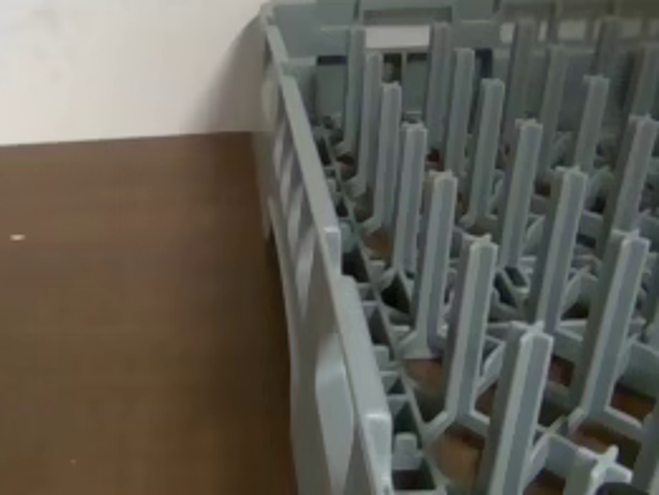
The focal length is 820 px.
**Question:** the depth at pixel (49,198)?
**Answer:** 53.7 centimetres

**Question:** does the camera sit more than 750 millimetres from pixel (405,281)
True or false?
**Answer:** False

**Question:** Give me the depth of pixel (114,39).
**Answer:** 58.6 centimetres

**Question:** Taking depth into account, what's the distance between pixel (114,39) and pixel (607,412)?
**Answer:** 41.7 centimetres

